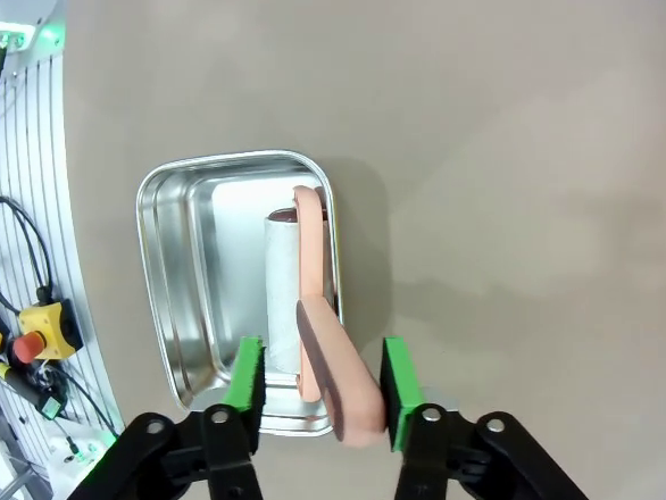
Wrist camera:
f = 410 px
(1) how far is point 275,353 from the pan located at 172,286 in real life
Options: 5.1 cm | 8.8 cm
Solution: 8.8 cm
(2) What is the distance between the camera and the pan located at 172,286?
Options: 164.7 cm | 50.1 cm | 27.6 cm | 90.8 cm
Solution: 27.6 cm
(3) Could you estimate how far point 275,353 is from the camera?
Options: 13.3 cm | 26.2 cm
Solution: 26.2 cm
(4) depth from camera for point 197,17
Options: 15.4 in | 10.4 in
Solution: 10.4 in
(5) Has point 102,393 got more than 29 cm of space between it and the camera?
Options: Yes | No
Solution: Yes
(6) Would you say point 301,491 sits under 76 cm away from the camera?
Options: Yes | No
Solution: Yes
